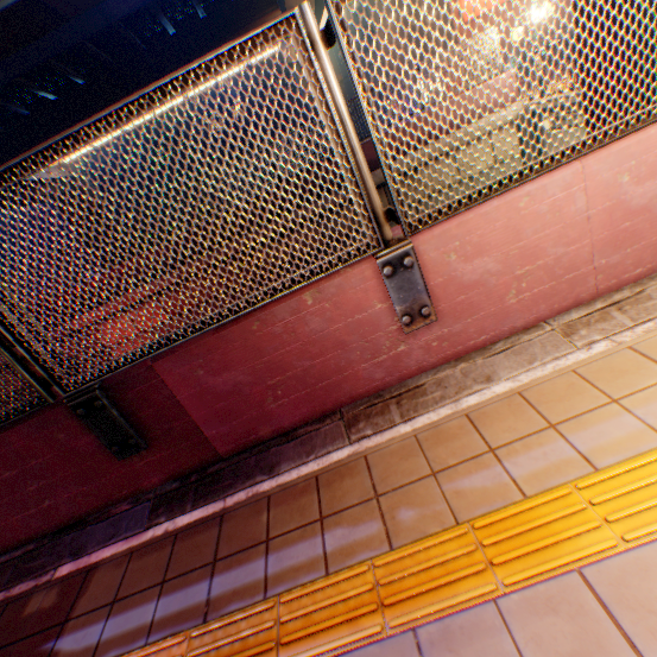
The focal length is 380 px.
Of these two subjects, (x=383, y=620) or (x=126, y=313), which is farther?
(x=126, y=313)

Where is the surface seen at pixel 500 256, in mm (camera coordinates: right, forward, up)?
(1133, 2533, 471)

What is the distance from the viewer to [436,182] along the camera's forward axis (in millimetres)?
12548

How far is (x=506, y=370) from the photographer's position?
2540mm

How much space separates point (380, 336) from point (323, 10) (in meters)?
20.7

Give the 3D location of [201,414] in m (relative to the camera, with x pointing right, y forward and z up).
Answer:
(-0.93, 2.76, -0.63)

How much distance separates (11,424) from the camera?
2658 millimetres

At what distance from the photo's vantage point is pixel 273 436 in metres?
2.91

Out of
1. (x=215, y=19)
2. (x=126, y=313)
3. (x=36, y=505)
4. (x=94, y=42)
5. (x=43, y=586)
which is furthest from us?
(x=215, y=19)

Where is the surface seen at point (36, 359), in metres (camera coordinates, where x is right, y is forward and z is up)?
(-1.75, 2.25, -0.19)

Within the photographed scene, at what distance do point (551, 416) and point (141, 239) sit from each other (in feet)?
43.1

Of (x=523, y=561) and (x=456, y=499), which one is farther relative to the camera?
(x=456, y=499)

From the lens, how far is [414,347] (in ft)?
8.98

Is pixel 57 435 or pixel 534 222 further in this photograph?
pixel 57 435

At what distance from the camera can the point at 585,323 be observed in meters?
2.58

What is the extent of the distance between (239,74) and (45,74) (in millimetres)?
24328

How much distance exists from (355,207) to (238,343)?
3.86ft

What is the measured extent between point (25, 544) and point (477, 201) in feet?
14.0

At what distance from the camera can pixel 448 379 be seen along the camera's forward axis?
266 cm

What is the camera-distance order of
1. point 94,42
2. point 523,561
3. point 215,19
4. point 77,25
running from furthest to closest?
point 215,19 → point 94,42 → point 77,25 → point 523,561

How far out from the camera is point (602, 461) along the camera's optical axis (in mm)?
1780

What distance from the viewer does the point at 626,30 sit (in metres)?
3.95

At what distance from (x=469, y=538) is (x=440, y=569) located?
20 centimetres
